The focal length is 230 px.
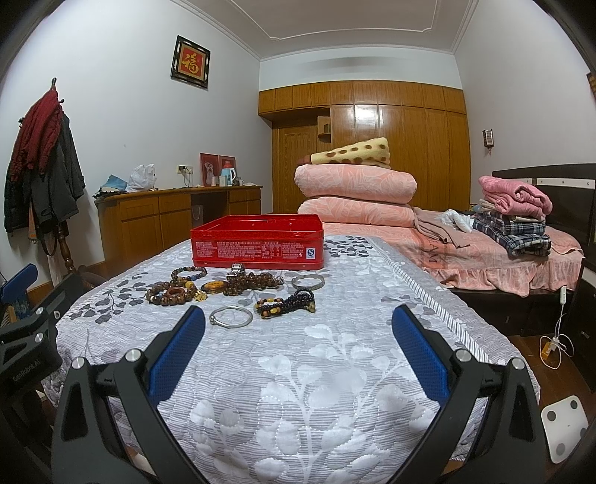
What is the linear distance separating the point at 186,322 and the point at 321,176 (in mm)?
1141

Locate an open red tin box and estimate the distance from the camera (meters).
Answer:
(257, 242), 0.384 meters

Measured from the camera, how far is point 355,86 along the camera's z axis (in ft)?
9.815

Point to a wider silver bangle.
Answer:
(307, 281)

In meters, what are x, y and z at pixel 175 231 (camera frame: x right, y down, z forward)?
(-1.069, -0.116, 1.777)

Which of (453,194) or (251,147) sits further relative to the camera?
(251,147)

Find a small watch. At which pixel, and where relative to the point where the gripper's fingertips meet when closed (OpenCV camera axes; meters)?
(237, 269), offset (-0.099, 0.003, 0.224)

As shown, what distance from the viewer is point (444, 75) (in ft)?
8.004

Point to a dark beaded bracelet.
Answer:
(285, 303)

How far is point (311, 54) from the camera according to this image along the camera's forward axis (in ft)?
10.048

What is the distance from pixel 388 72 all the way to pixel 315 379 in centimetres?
420.3

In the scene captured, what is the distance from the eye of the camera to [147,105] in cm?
161.4

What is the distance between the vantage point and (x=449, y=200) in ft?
9.680

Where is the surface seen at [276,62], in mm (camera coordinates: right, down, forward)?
(-418, -3411, 3277)

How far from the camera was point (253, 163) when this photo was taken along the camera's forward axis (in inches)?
145.33

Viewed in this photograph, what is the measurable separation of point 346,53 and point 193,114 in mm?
2805

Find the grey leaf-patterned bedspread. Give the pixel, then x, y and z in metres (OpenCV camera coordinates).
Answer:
(298, 372), at (0.000, 0.098, 0.156)

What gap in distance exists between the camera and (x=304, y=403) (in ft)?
0.418

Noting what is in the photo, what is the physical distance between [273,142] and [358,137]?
5.757 ft

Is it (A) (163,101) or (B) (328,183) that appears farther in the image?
(A) (163,101)

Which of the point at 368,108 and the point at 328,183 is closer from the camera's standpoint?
the point at 328,183

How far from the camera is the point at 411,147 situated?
297.6 centimetres

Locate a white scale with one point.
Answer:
(564,421)
